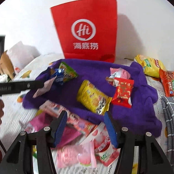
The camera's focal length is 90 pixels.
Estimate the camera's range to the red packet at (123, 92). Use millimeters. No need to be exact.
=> Estimated at 194 mm.
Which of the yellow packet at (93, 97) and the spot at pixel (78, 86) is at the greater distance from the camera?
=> The spot at pixel (78, 86) is further away.
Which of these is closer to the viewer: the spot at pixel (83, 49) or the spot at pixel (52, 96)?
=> Looks like the spot at pixel (52, 96).
